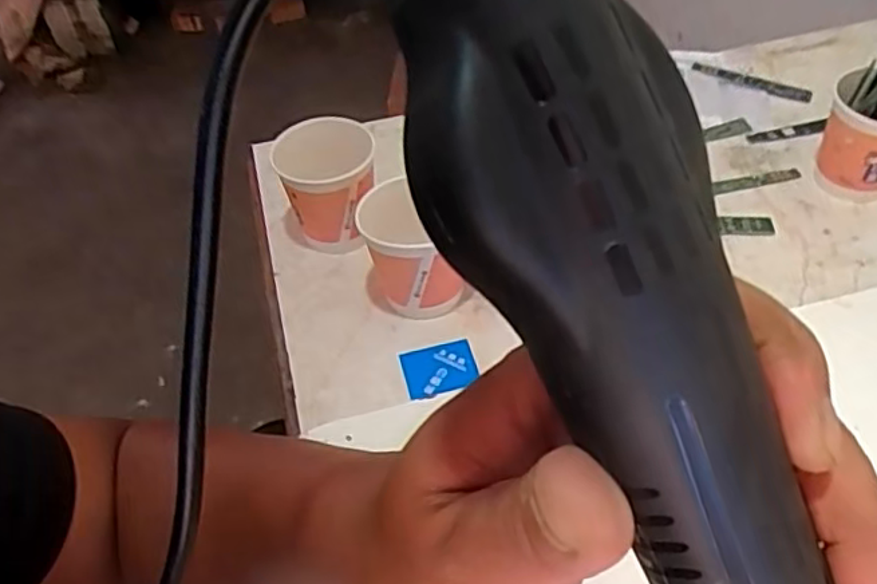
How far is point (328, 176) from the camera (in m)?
0.486
